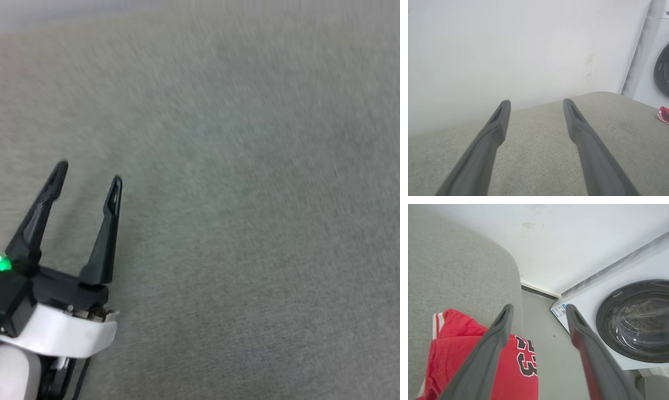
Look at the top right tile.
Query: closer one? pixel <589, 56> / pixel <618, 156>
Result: Pixel <618, 156>.
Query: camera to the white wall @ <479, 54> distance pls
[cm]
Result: About 43.0 cm.
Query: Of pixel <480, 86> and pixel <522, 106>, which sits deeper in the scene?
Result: Pixel <522, 106>.
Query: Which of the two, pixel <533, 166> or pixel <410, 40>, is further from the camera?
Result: Pixel <410, 40>.
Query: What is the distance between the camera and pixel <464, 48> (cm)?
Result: About 40.4 cm.
